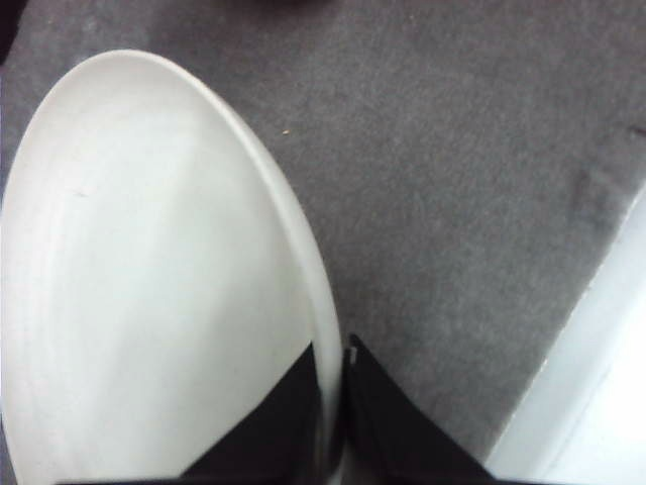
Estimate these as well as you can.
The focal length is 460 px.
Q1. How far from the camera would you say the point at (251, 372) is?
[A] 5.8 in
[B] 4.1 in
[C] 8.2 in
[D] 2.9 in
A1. A

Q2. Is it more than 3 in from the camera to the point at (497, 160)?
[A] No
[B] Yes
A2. B

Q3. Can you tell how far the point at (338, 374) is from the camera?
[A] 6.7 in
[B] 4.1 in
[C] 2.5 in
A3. B

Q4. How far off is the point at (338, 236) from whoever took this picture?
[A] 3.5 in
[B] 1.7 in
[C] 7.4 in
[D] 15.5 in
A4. C

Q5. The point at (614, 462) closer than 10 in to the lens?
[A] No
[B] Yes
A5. B

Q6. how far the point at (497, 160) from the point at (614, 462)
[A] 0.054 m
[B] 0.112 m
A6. B

